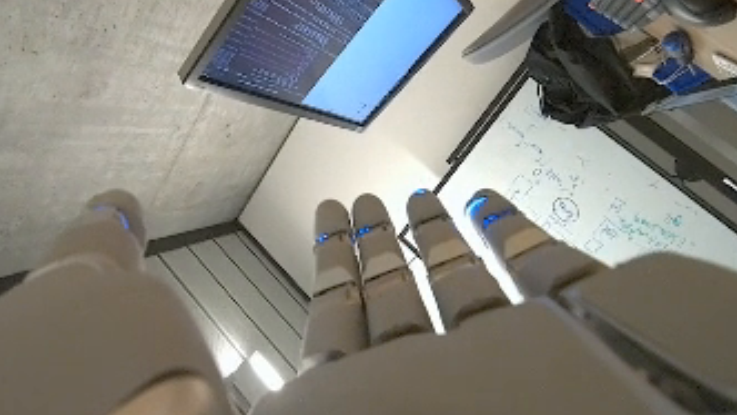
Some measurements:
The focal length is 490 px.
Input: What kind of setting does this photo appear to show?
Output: It shows an indoor office or lab space with a concrete surface and a whiteboard.
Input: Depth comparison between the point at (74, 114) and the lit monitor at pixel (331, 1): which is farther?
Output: point at (74, 114)
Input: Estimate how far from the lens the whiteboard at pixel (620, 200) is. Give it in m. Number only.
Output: 1.83
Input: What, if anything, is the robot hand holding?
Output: Nothing visible
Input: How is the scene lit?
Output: Brightly, by indoor lights
